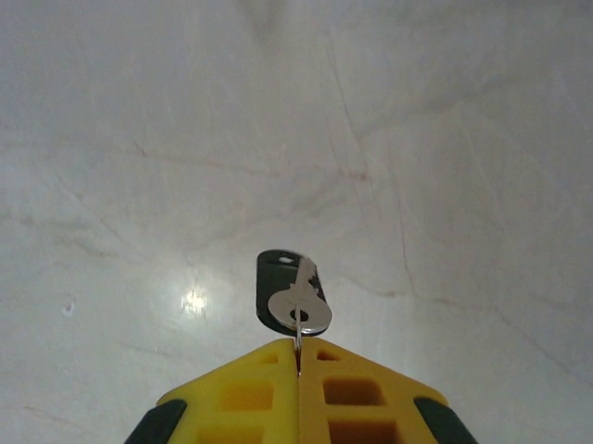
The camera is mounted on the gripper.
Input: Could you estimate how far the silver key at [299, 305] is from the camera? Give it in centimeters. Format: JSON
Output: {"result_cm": 10.6}
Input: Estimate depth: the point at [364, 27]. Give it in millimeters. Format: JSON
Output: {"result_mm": 138}
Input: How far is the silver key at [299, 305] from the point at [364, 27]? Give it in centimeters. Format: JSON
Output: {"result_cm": 10.7}
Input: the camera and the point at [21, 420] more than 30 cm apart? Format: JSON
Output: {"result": false}
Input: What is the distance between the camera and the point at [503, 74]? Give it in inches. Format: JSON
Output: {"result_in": 5.4}
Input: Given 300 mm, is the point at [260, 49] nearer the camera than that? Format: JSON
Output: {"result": true}
